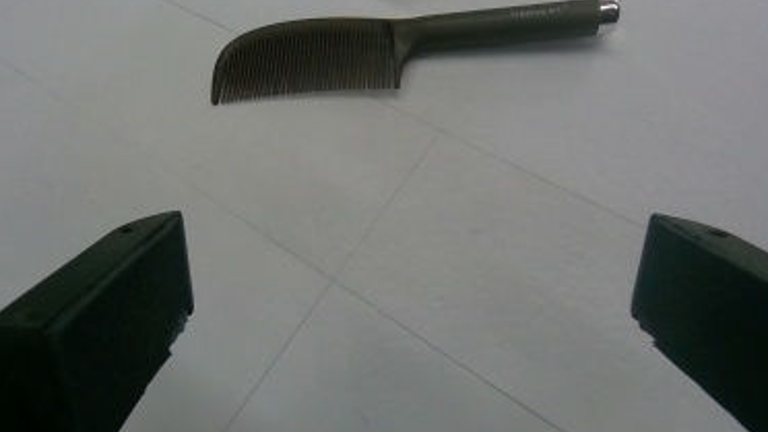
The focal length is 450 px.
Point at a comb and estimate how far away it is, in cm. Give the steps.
Location: (345, 52)
Edge pixels: (214, 66), (595, 33)
Size in the image = √((595 − 214)² + (66 − 33)²) = 382 px
Actual size ≈ 20.9 cm
Depth = focal length × actual size / size in the image = 450 × 20.9 / 382 = 24.6 cm
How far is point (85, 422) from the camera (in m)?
0.061
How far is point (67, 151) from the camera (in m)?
0.248
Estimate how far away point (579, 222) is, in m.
0.200
